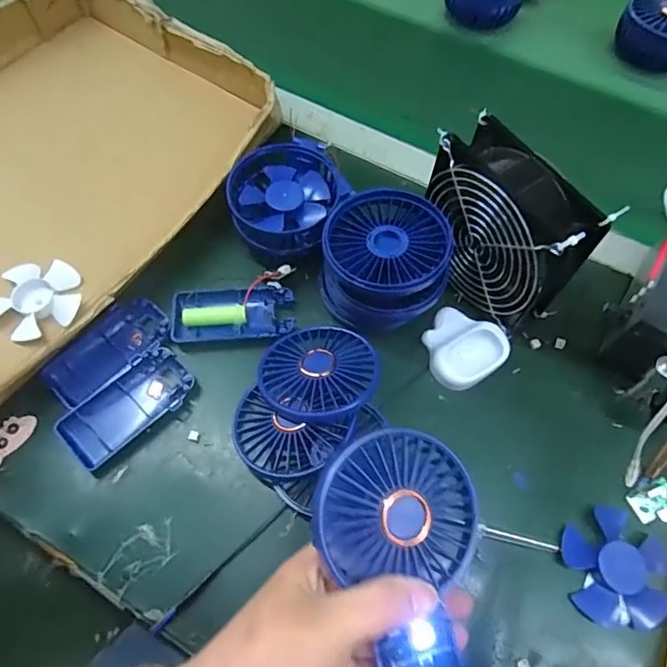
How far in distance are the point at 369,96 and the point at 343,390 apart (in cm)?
47.5

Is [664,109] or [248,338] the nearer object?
[248,338]

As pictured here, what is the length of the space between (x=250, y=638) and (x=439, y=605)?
0.100m

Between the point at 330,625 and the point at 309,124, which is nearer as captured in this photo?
the point at 330,625

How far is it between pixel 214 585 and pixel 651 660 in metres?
0.271

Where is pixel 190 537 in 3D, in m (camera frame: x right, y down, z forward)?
(-0.095, 0.136, 0.347)

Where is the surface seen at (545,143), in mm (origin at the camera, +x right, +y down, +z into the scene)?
(231, -208, 568)

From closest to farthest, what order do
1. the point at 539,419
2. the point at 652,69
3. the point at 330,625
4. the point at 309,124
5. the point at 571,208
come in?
the point at 330,625 → the point at 571,208 → the point at 539,419 → the point at 309,124 → the point at 652,69

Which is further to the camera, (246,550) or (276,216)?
(276,216)

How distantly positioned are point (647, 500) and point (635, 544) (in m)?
0.033

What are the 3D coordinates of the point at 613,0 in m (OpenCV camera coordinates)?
(0.329, -0.390, 0.610)

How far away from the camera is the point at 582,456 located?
1.227 ft

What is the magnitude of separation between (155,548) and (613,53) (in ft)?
2.195

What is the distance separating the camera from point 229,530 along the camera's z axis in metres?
0.348

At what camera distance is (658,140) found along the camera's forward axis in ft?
1.698

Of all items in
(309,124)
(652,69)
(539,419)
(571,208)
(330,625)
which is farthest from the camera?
(652,69)

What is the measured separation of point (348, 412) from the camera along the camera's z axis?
351 mm

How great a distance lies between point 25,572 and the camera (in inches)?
38.77

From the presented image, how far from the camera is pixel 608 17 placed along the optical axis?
601mm

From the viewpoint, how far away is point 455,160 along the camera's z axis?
0.358 meters

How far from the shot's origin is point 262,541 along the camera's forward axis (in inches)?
13.60

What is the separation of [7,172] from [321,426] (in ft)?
1.660

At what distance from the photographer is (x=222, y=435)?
1.250 ft
